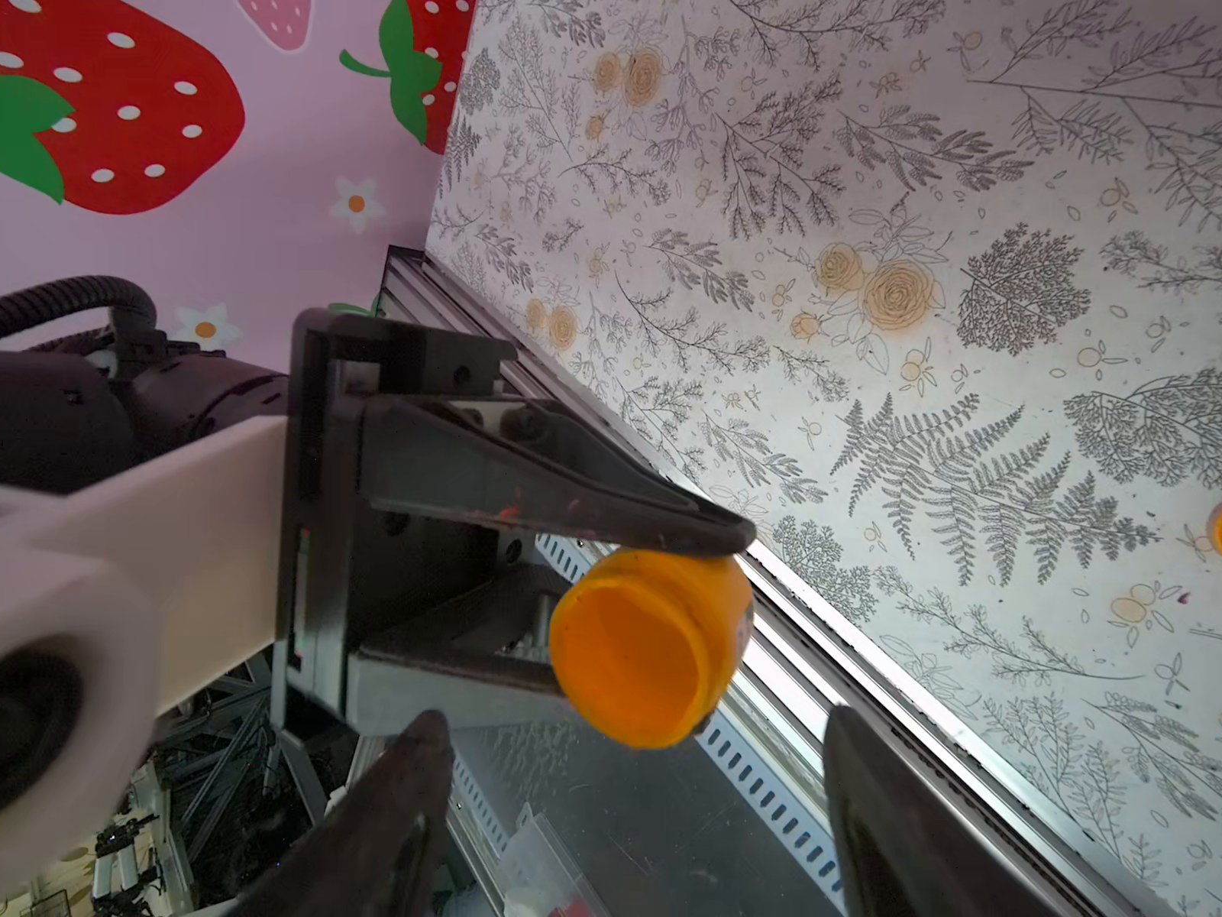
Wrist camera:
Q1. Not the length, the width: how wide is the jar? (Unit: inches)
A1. 1.4 inches.

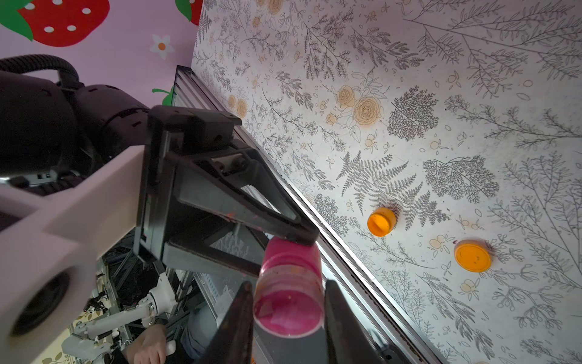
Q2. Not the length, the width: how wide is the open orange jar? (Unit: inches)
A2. 1.6 inches.

